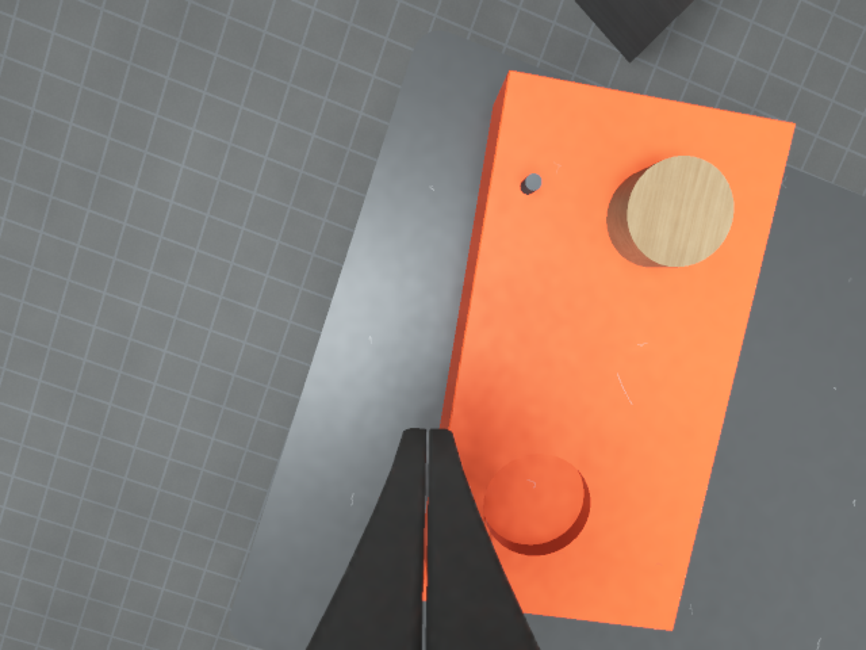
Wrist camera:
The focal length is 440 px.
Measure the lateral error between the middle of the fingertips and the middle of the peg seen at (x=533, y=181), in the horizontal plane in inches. ~3.1 inches
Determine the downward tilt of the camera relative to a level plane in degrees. ~83°
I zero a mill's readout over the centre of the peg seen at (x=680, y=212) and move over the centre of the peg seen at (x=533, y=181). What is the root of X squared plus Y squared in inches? ~1.8 inches
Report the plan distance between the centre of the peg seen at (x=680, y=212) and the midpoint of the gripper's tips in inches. ~4.0 inches
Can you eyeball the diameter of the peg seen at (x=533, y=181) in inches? ~0.2 inches
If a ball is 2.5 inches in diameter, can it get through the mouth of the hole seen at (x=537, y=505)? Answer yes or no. No
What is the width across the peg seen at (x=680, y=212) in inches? ~1.4 inches
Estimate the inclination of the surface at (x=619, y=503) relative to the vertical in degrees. ~90°
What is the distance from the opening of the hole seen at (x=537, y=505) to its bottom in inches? ~0.3 inches
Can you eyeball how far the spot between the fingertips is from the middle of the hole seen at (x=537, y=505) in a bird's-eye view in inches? ~2.5 inches
